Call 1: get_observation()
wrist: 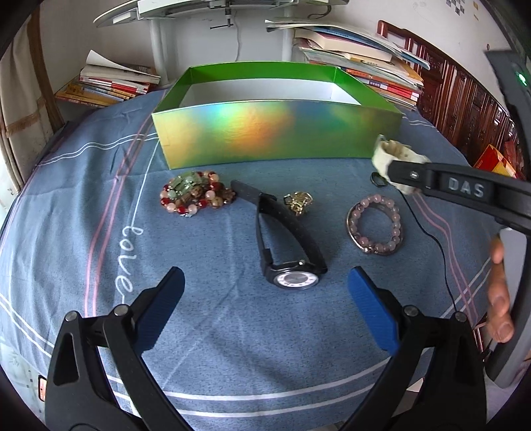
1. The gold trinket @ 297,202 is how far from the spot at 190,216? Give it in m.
0.093 meters
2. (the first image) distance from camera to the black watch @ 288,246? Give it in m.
0.157 meters
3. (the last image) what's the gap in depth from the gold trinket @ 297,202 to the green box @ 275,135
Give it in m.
0.025 meters
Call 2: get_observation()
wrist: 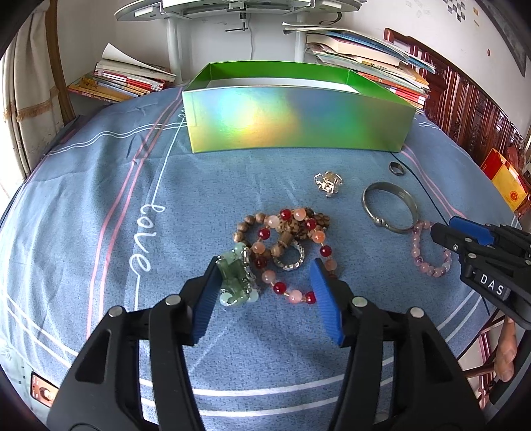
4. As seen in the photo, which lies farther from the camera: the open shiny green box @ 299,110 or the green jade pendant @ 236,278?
The open shiny green box
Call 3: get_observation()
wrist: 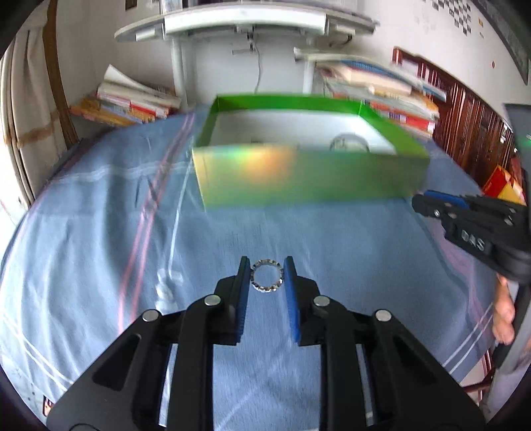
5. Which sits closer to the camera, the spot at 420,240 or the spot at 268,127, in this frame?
The spot at 420,240
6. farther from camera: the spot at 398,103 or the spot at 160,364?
The spot at 398,103
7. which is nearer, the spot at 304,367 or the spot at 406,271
The spot at 304,367
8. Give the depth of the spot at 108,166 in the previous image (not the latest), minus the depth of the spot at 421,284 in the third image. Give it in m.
0.047 meters
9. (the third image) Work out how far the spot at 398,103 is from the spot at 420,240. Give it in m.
0.321 meters
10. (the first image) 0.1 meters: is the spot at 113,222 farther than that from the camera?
Yep
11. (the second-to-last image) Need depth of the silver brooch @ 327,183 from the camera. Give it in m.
0.162 meters
